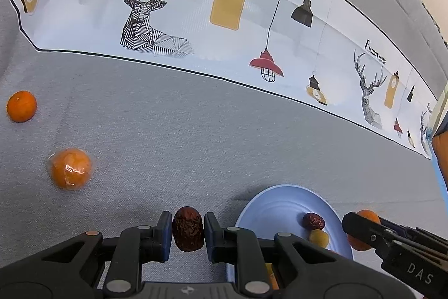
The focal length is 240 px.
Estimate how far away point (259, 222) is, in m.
0.255
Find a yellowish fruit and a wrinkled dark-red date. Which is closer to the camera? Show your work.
Yellowish fruit: at (319, 237), depth ≈ 25.6 cm
Wrinkled dark-red date: at (188, 228), depth ≈ 13.6 cm
Compare the depths: 13.6 < 25.6
Answer: wrinkled dark-red date
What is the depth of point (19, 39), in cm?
23.8
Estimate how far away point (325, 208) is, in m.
0.277
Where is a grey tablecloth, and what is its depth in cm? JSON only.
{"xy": [165, 139], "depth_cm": 28.1}
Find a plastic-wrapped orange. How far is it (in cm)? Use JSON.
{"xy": [70, 168], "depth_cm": 19.1}
